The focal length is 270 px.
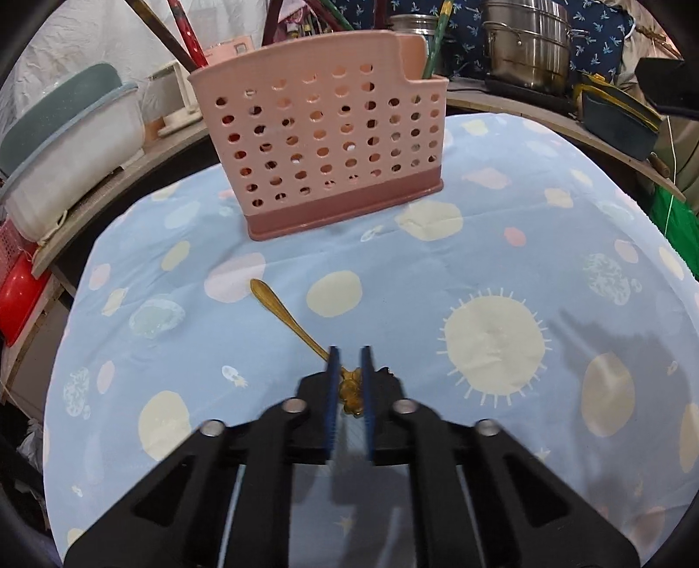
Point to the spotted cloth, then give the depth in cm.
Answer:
[481, 262], 16.6 cm

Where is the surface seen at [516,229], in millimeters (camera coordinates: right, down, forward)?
(132, -43, 181)

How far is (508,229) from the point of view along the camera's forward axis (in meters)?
0.182

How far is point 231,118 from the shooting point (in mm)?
142

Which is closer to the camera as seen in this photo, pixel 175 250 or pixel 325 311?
pixel 325 311

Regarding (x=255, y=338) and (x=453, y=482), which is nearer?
(x=453, y=482)

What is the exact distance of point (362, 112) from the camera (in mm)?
158

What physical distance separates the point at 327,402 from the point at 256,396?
64 millimetres

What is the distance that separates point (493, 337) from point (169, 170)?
59.9 centimetres

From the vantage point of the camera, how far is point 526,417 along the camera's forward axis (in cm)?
9.9

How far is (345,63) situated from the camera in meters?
0.127

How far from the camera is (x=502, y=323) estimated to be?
5.34 inches

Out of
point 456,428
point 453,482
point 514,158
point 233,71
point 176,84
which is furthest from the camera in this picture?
point 176,84

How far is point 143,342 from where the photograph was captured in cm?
15.7

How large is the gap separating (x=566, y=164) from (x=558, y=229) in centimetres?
16.0

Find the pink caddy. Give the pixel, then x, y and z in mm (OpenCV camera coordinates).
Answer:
(323, 144), at (-18, -97, 170)

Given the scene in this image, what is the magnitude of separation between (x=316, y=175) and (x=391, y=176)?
2.48 inches

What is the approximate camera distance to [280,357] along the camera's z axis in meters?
0.142

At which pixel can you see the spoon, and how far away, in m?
(288, 321), 0.157 m

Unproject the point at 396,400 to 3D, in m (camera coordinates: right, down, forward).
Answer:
(0.016, 0.039, 0.084)
